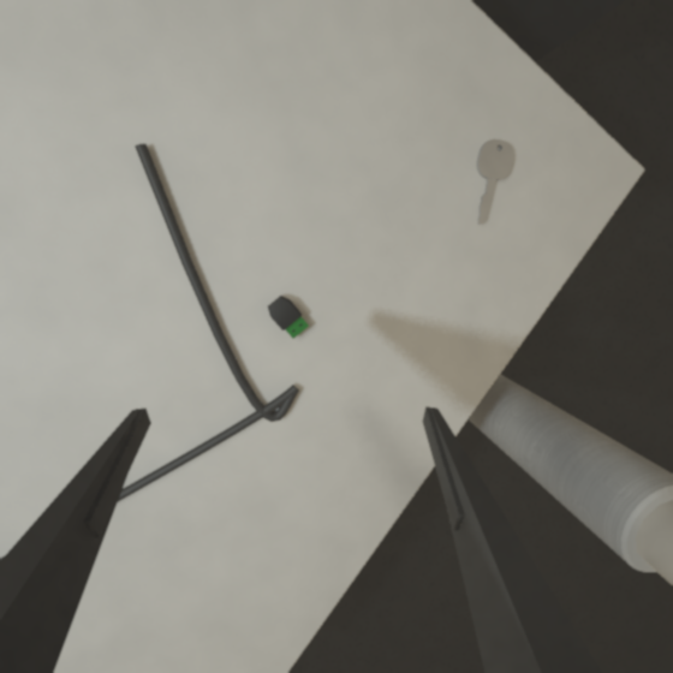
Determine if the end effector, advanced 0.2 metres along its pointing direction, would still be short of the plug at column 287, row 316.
No
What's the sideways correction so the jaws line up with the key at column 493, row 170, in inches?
Right 5.0 inches
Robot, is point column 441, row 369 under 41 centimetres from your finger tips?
Yes
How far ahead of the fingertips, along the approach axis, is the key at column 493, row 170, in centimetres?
17.9 centimetres
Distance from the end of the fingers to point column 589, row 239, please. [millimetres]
273 millimetres
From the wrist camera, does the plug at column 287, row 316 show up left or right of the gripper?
Left
